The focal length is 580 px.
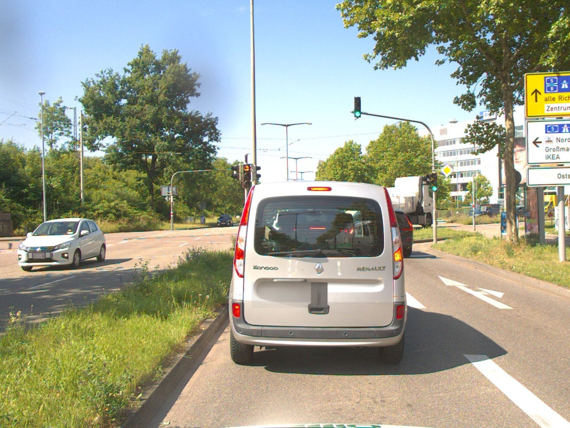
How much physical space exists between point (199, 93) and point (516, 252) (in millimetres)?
63337

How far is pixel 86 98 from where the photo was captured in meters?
69.7

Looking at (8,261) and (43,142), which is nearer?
(8,261)

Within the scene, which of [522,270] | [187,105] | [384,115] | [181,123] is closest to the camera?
[522,270]

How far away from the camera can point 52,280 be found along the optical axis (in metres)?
14.7

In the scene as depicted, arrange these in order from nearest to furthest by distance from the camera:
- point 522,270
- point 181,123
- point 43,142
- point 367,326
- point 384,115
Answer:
point 367,326, point 522,270, point 384,115, point 43,142, point 181,123

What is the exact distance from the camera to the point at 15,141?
180ft

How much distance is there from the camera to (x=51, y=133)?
55.4 meters

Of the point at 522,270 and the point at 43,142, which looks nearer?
the point at 522,270

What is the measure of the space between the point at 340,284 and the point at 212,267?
7563 mm

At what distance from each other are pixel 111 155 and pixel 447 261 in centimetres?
5466

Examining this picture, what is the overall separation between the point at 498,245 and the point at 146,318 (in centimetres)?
1561

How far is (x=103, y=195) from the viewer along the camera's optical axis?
52463 millimetres

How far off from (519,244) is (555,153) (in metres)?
4.44

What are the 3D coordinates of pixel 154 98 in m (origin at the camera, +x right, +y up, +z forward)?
(-16.22, 13.64, 72.20)

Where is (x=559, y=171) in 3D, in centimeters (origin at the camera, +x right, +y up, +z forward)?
(737, 108, 1522)

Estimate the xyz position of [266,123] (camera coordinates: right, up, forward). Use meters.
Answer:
(-1.89, 8.92, 59.77)

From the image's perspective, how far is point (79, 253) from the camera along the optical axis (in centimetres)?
1823

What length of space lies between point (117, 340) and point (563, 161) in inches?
531

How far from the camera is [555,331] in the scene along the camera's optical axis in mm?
7349

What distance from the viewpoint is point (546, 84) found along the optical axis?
599 inches

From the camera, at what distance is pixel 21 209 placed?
4412cm

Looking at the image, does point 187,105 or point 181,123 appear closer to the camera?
point 181,123
